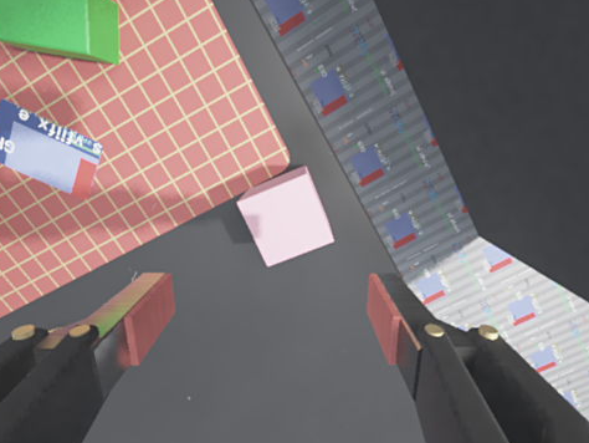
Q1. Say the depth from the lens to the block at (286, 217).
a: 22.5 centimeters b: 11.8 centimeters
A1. a

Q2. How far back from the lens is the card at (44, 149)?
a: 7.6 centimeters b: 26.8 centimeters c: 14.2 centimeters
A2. b

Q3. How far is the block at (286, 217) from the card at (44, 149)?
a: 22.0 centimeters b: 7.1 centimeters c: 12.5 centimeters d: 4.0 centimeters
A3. a

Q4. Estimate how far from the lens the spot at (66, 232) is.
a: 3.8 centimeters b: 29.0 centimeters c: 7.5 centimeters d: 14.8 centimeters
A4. b

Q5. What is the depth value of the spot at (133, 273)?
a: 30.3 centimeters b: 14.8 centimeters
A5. a

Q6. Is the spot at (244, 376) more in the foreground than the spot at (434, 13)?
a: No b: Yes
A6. b

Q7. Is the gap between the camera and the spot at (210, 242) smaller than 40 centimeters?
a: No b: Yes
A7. b

